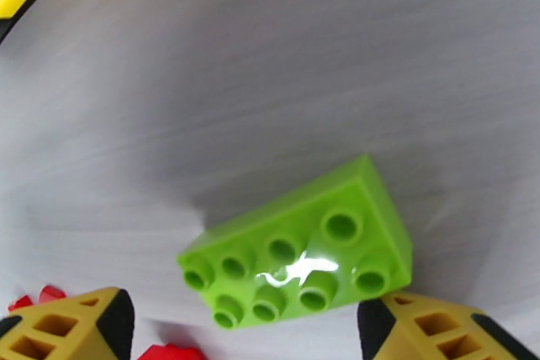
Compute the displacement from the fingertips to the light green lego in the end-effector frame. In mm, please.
Right by 15 mm; up by 32 mm; back by 4 mm

